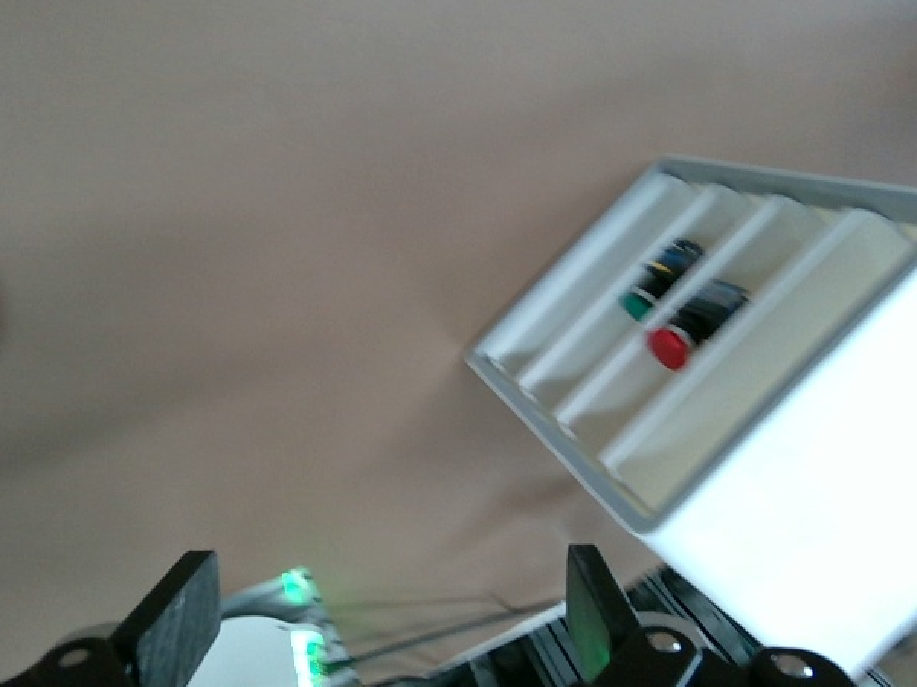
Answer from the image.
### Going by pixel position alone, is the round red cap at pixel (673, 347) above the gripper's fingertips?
Yes.

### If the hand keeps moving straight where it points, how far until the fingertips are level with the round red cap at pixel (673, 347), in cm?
~28.3 centimeters.

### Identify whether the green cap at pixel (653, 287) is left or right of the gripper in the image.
Right.

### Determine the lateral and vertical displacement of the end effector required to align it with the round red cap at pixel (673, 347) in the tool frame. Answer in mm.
Right by 190 millimeters, then up by 31 millimeters.

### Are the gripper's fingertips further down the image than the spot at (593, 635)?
No.

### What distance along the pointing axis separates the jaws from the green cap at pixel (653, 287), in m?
~0.346 meters.

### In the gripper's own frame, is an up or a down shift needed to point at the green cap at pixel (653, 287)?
Up.

